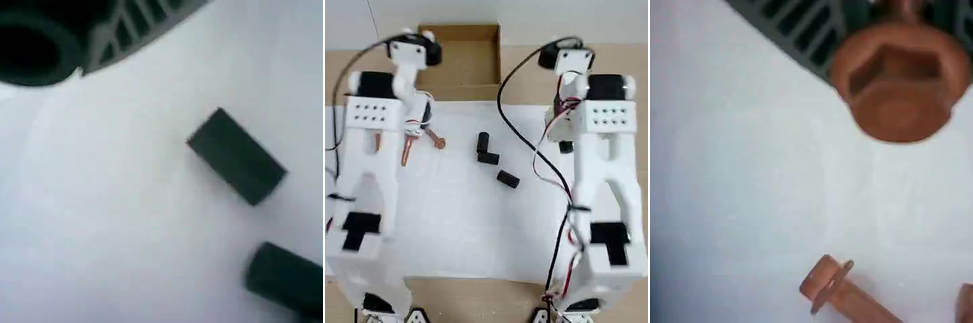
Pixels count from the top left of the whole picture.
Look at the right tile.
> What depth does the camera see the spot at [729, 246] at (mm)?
251 millimetres, roughly.
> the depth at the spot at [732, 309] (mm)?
About 270 millimetres.
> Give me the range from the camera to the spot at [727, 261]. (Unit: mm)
About 255 millimetres from the camera.
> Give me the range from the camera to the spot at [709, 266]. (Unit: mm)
The spot at [709, 266] sits about 257 millimetres away.
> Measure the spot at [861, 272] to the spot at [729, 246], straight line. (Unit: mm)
Around 111 millimetres, point to point.
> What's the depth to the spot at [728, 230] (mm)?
Roughly 246 millimetres.
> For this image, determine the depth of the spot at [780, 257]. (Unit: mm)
253 millimetres, roughly.
